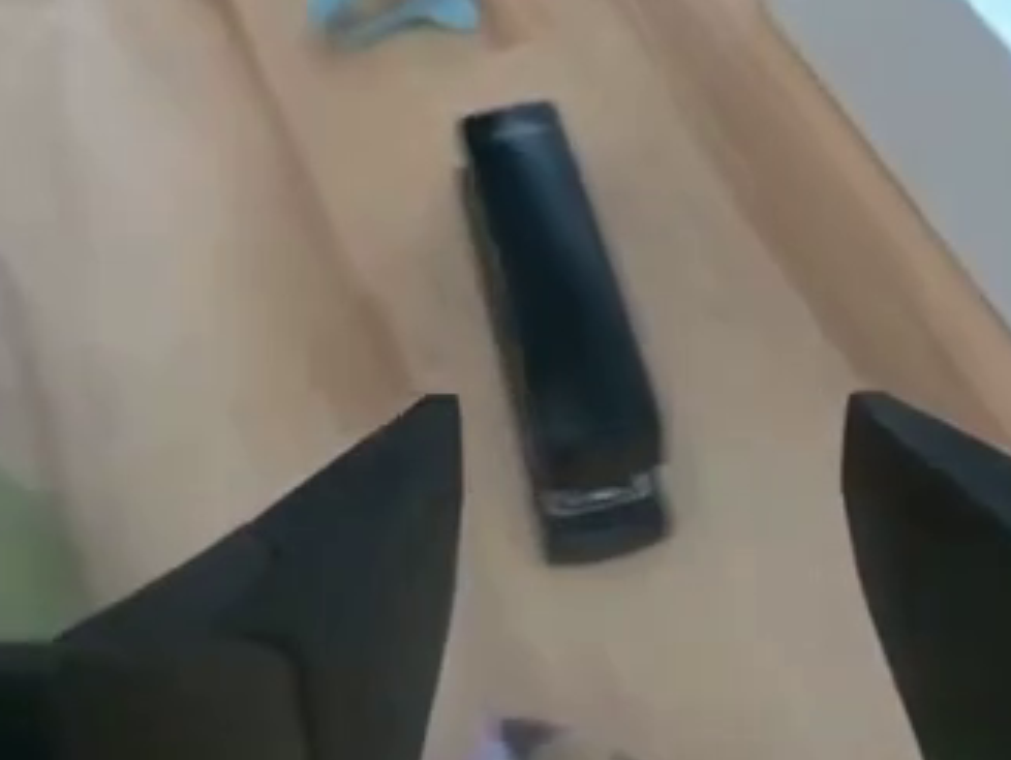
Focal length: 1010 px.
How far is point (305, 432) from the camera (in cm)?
27.1
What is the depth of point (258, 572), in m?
0.066
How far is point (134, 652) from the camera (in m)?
0.040
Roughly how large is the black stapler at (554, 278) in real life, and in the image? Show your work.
Physical size ≈ 12.0 cm
Edge pixels: (515, 105), (617, 553)
Size in pixels = √((617 - 515)² + (553 - 105)²) = 459 px
